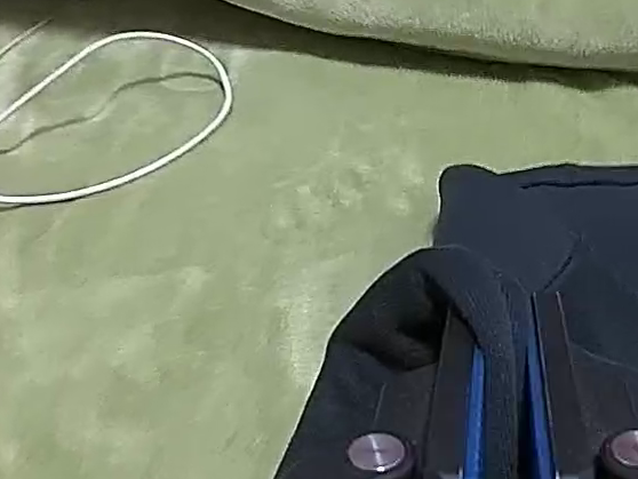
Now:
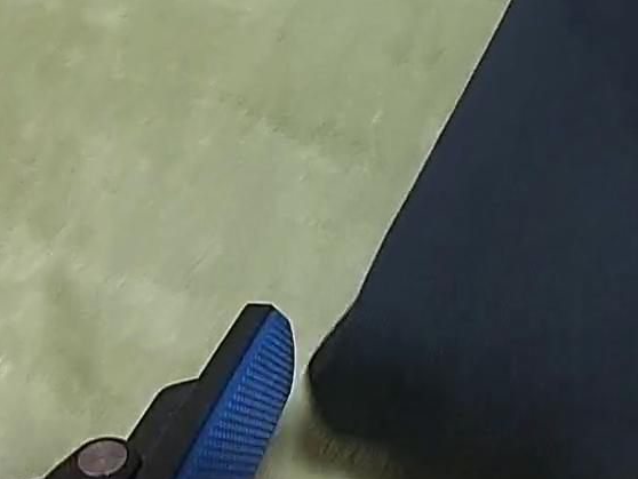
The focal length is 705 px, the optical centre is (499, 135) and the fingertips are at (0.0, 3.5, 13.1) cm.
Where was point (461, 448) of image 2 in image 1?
out of view
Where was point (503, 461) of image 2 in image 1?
out of view
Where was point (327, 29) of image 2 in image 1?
[189, 464]
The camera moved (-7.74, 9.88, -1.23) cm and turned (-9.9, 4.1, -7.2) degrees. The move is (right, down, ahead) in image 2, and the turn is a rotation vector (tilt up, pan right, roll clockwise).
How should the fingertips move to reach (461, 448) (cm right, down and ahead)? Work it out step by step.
In image 1: out of view, so can't triangulate
Depth by eye ~ 14.3 cm
Right of the camera ~ -0.8 cm
Down from the camera ~ 6.8 cm
Offset = (right, down, depth) - fingertips = (-0.8, 6.8, 14.3) - (0.0, 3.5, 13.1) = (-0.8, 3.3, 1.2) cm
Between the fingers? no
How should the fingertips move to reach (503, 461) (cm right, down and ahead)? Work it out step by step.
In image 1: out of view, so can't triangulate
Depth by eye ~ 14.1 cm
Right of the camera ~ 0.1 cm
Down from the camera ~ 7.0 cm
Offset = (right, down, depth) - fingertips = (0.1, 7.0, 14.1) - (0.0, 3.5, 13.1) = (0.1, 3.5, 1.0) cm
Between the fingers? no
